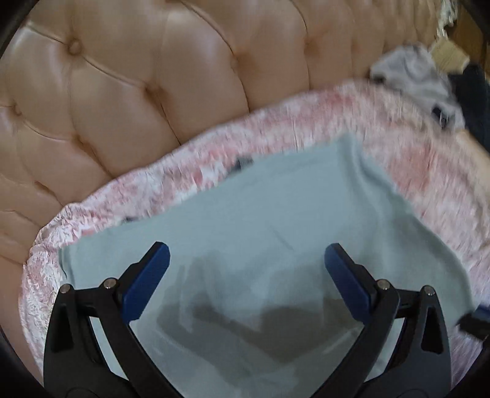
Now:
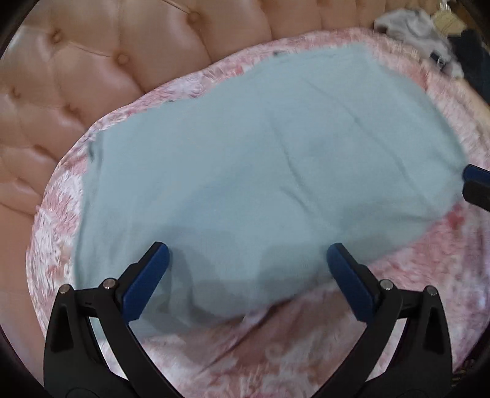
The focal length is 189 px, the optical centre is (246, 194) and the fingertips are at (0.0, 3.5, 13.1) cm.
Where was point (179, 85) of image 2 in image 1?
[141, 178]
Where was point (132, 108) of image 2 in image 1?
[95, 209]
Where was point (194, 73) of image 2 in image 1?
[157, 164]
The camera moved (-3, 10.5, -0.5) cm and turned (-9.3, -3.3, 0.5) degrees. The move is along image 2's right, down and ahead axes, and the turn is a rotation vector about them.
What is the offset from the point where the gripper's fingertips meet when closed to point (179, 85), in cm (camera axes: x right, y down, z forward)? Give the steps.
Same point in image 1: (141, 178)
Lens distortion: too large to triangulate
Estimated depth ≈ 23.4 cm
Right of the camera ≈ -10.0 cm
Down from the camera ≈ -16.3 cm
From the fingertips = (right, down, depth) − fingertips = (-10.0, -16.3, 23.4) − (0.0, 3.5, 13.1) = (-10.0, -19.8, 10.3) cm
If I closed now, would that point be between the fingertips? no
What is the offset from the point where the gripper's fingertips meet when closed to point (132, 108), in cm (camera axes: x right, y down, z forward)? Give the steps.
Same point in image 1: (95, 209)
Lens distortion: too large to triangulate
Estimated depth ≈ 22.4 cm
Right of the camera ≈ -17.3 cm
Down from the camera ≈ -13.0 cm
From the fingertips = (right, down, depth) − fingertips = (-17.3, -13.0, 22.4) − (0.0, 3.5, 13.1) = (-17.3, -16.5, 9.3) cm
If I closed now, would that point be between the fingertips? no
